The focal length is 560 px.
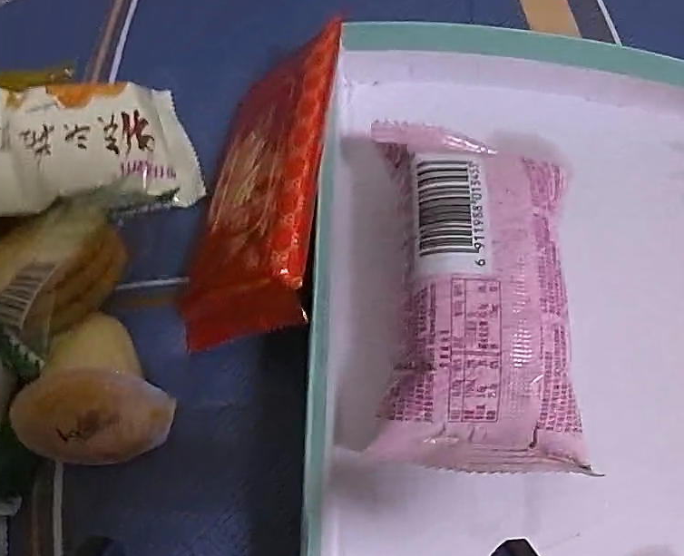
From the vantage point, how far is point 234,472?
0.520ft

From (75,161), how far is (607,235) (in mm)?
191

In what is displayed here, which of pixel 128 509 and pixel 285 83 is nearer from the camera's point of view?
pixel 128 509

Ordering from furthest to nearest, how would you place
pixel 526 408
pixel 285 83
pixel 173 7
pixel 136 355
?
pixel 173 7, pixel 285 83, pixel 136 355, pixel 526 408

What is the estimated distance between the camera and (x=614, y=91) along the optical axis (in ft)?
0.69

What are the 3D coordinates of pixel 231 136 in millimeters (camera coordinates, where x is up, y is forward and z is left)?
(56, 209, 41)

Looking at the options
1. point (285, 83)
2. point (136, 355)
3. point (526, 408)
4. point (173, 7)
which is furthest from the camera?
point (173, 7)

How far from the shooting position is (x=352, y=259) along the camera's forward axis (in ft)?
0.60

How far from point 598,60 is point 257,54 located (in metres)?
0.14

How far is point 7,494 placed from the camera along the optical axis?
0.15m

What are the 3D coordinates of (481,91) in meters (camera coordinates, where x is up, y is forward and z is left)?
(0.078, 0.216, -0.057)

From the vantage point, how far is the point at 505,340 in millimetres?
137

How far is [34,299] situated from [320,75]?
11.0 cm

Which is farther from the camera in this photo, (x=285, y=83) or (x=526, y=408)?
(x=285, y=83)

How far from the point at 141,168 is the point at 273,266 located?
8.3 cm

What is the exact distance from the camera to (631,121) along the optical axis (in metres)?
0.21

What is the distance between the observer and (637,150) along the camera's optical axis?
0.20 metres

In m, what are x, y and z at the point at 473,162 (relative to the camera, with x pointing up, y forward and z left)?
(0.035, 0.159, -0.038)

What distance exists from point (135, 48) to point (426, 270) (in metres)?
0.19

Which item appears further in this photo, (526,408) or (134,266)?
(134,266)

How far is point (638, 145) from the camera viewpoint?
20.5 cm

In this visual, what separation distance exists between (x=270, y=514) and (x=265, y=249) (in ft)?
0.25

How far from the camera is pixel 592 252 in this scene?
0.605 feet
